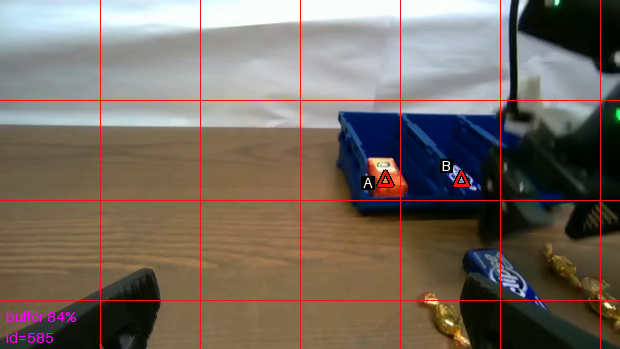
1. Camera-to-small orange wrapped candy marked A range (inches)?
15.5
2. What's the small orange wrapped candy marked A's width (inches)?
1.9
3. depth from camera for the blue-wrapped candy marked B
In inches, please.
17.2
